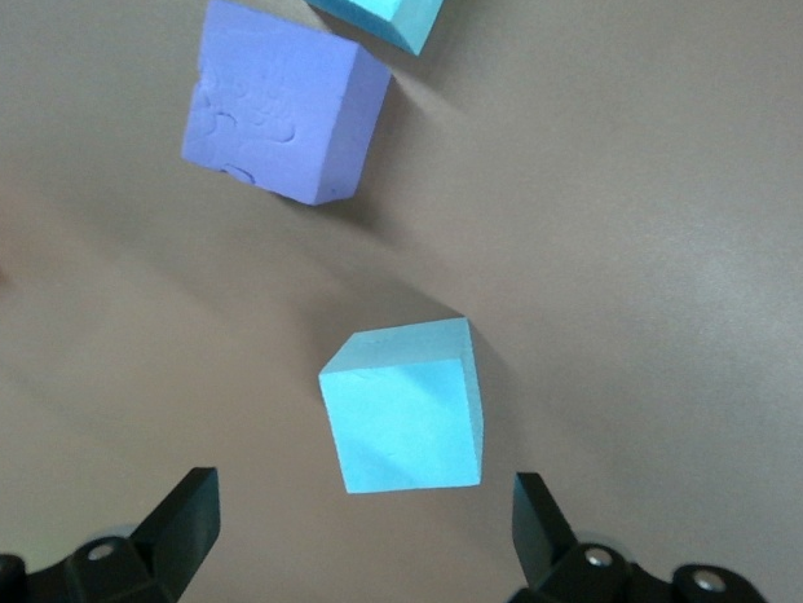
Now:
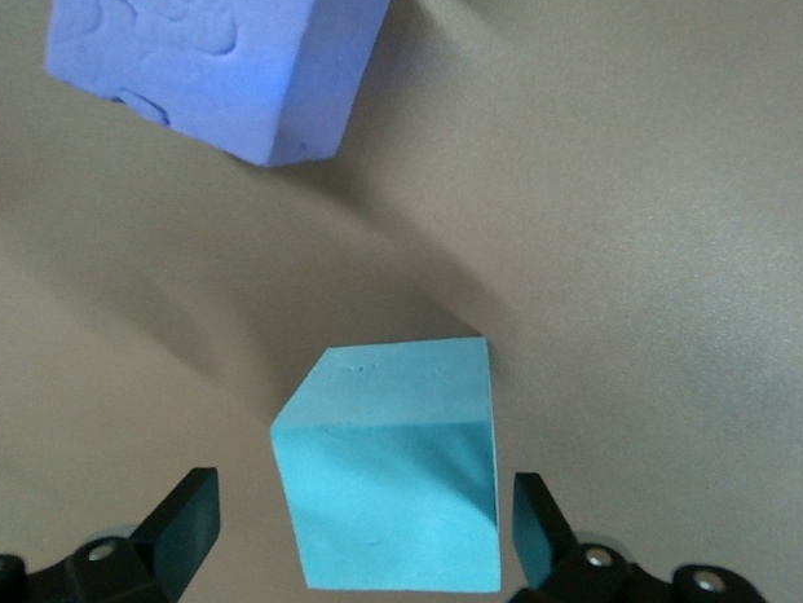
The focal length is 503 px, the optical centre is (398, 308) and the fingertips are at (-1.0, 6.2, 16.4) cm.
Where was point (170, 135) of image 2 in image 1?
[252, 190]
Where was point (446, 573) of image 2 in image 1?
[442, 473]
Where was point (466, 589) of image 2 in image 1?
[455, 484]
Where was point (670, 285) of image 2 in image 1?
[595, 271]
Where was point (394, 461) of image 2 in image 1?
[403, 392]
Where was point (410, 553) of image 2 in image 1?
[416, 459]
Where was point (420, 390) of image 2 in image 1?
[419, 347]
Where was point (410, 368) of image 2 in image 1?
[412, 338]
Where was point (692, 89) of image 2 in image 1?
[589, 139]
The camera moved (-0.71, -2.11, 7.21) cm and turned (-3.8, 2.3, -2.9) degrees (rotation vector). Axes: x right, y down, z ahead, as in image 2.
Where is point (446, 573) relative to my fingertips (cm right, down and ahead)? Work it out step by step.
Same point in image 1: (442, 473)
Lens distortion: small
With the camera's turn undone = (442, 473) rotated by (3.8, -2.3, 2.9) degrees = (414, 438)
Shift in y = 438 - 573 = -135 px
Pixels from centre = 438 - 308 = 130 px
Depth = (focal length · move down - pixels from centre · move ahead) / shift = (503 · (-2.11) - 130 · 7.21) / (-135) = (-1061.33 - 937.3) / (-135) = -1998.63 / (-135) = 14.8 cm
Right of the camera = (x - centre x) · depth / focal length = (446 - 398) · 14.8 / 503 = 1.4 cm
Down from the camera = (y - centre y) · depth / focal length = (573 - 308) · 14.8 / 503 = 7.8 cm
Offset = (right, down, depth) - fingertips = (1.4, 7.8, 14.8) - (-1.0, 6.2, 16.4) = (2.4, 1.6, -1.6) cm
Between the fingers? maybe
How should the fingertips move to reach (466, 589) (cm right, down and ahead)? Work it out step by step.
Same point in image 1: (455, 484)
Lens distortion: small
With the camera's turn undone = (455, 484) rotated by (3.8, -2.3, 2.9) degrees = (426, 449)
Shift in y = 449 - 589 = -140 px
Pixels from centre = 449 - 308 = 141 px
Depth = (focal length · move down - pixels from centre · move ahead) / shift = (503 · (-2.11) - 141 · 7.21) / (-140) = (-1061.33 - 1016.61) / (-140) = -2077.94 / (-140) = 14.8 cm
Right of the camera = (x - centre x) · depth / focal length = (466 - 398) · 14.8 / 503 = 2.0 cm
Down from the camera = (y - centre y) · depth / focal length = (589 - 308) · 14.8 / 503 = 8.3 cm
Offset = (right, down, depth) - fingertips = (2.0, 8.3, 14.8) - (-1.0, 6.2, 16.4) = (3.0, 2.1, -1.6) cm
Between the fingers? no
